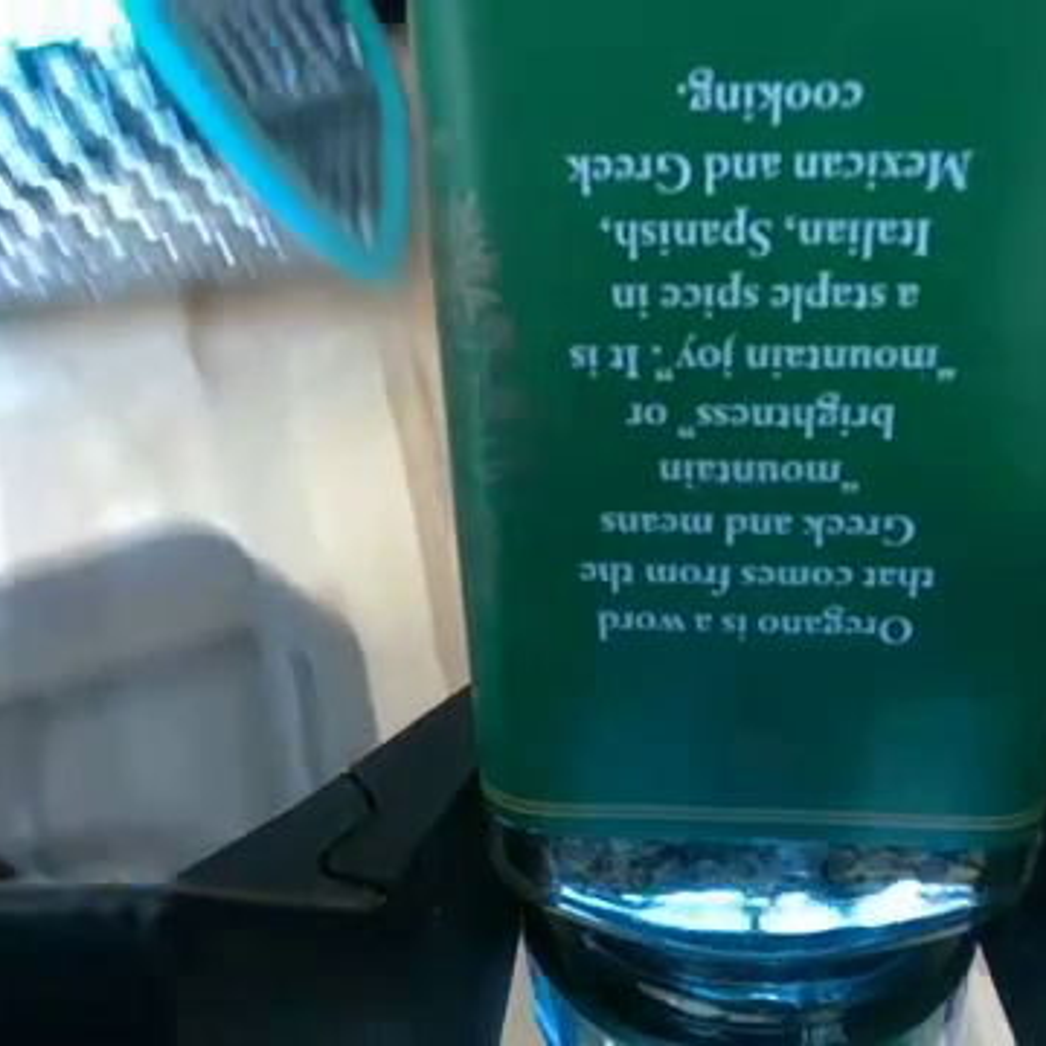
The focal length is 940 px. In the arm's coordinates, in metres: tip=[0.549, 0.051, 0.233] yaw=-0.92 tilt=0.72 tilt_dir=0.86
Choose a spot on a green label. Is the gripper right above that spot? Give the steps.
Green label: pixel (774, 437)
Spot straight below the gripper: (737, 695)
Error right in the picture ≈ 0.008 m
Error up in the picture ≈ 0.006 m
Picture right, in the arm's axes = (cos(yaw), sin(yaw)) = (cos(-0.92), sin(-0.92)) = (0.606, -0.796)
Picture up, in the arm's axes = (-sin(yaw), cos(yaw)) = (0.796, 0.606)
Move = error right × picture right + error up × picture up = 0.008 × (0.606, -0.796) + 0.006 × (0.796, 0.606) = (0.010, -0.003) m
New position = tip + move = (0.549, 0.051) + (0.010, -0.003) = (0.559, 0.048) m
Length of the move = √(0.010² + (-0.003)²) = 0.010 m
Lined up (within 0.02 m)? 0.010 < 0.02, so yes
